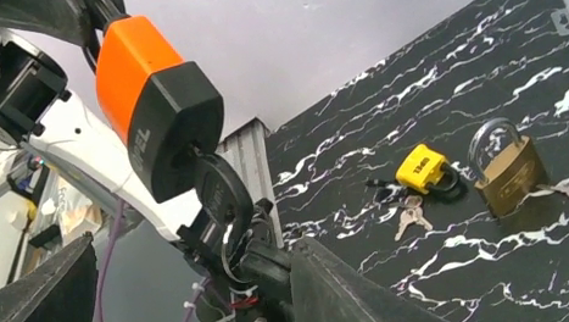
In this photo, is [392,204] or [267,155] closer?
[392,204]

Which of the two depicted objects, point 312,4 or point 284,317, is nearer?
point 284,317

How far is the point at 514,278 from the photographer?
50.4cm

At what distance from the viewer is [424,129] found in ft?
2.24

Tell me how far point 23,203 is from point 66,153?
108.75 inches

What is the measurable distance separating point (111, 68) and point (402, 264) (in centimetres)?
48.0

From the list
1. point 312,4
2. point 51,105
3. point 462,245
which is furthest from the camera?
point 312,4

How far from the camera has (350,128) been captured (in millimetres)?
766

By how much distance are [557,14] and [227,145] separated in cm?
51.0

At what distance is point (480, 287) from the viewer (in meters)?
0.52

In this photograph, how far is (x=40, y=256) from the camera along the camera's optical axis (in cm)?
107.0

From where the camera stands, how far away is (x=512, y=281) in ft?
1.65

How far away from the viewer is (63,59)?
77.8 cm

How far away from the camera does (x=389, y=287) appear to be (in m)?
0.57

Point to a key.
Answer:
(223, 196)

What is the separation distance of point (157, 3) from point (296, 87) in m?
0.26

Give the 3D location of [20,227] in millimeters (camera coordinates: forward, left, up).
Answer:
(2952, 1581, -397)

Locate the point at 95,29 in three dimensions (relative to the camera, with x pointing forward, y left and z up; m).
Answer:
(0.175, 0.065, 0.045)
